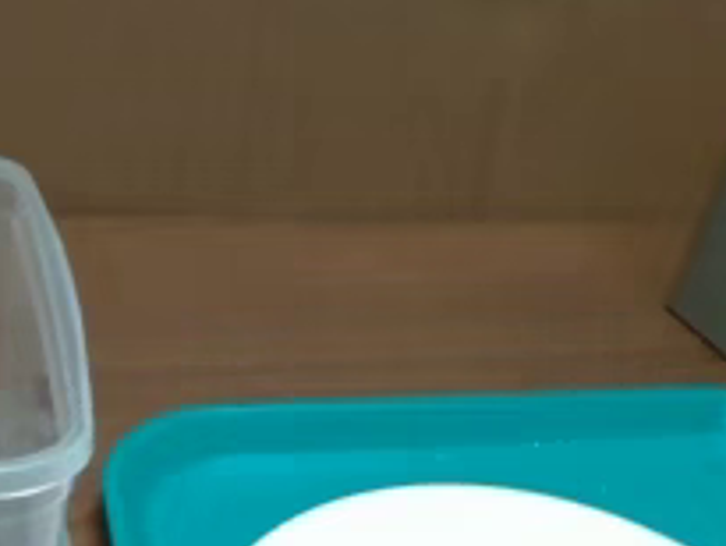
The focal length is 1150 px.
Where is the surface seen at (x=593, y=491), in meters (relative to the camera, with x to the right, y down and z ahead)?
(0.087, 0.083, 0.436)

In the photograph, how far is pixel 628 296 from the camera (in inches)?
24.29

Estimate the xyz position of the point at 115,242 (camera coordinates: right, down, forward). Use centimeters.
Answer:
(-12.7, -1.4, 58.6)

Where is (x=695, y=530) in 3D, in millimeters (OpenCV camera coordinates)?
(122, 95, 424)

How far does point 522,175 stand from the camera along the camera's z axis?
68.0 cm

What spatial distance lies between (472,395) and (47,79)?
265mm

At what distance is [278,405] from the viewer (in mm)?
428

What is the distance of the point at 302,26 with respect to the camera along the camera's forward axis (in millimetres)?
603

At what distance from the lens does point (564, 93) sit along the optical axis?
0.67 m

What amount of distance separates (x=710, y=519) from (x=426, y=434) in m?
0.11

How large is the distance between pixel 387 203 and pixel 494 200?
65 mm

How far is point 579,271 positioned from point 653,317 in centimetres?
5.5

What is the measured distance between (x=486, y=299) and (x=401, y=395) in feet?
0.38

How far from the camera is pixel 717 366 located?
1.831 feet

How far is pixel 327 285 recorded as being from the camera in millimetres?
574

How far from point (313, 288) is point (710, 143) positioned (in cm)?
28.3

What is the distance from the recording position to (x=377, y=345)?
526 millimetres

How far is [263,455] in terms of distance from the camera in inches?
16.70

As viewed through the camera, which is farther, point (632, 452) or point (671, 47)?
point (671, 47)
